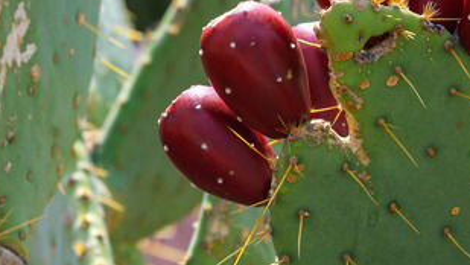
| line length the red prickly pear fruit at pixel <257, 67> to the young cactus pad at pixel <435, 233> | 11.6 centimeters. |
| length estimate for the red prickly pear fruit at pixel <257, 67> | 5.4 centimeters. |
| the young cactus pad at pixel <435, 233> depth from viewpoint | 76.9 centimeters. |
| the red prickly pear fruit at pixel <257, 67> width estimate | 3.7 centimeters. |
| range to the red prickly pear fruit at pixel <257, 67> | 71.8 centimeters. |
